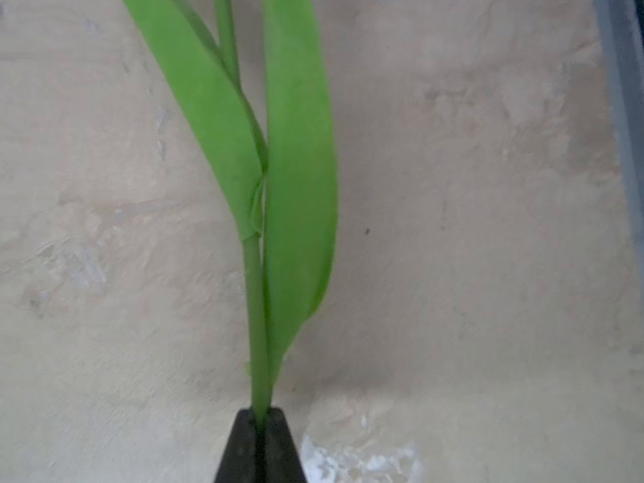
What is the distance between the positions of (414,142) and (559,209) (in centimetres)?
5.7

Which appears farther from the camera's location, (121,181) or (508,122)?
(508,122)

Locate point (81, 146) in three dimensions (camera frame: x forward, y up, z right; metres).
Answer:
(0.115, 0.034, -0.090)

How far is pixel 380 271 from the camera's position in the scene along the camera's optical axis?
13.0 cm

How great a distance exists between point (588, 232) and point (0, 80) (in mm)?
225

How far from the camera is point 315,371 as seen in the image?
123 mm

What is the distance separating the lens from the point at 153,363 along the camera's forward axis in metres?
0.115

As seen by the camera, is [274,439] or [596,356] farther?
[596,356]

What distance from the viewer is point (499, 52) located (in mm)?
143

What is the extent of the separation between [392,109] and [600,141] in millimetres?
76

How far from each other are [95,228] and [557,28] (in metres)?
0.186

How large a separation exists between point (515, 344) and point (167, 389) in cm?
12.5

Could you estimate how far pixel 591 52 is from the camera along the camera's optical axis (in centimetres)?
14.8

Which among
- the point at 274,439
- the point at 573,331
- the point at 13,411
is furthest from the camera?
the point at 573,331

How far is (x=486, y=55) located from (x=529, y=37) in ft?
0.058

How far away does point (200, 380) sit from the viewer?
0.384ft

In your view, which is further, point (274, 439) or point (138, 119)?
point (138, 119)

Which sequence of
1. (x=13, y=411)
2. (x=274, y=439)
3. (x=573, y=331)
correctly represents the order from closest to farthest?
1. (x=274, y=439)
2. (x=13, y=411)
3. (x=573, y=331)

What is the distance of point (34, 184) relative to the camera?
4.37 inches

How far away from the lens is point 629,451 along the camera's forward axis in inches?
5.53

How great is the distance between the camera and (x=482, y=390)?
0.438 feet

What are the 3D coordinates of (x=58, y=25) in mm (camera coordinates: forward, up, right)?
(116, 78, -102)

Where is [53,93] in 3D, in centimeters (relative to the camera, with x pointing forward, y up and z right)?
(11.4, 5.3, -10.2)
